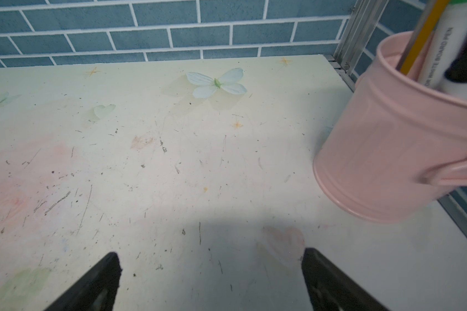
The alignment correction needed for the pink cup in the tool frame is 5 inches to the right and 1 inch up.
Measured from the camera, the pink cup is 5 inches away.
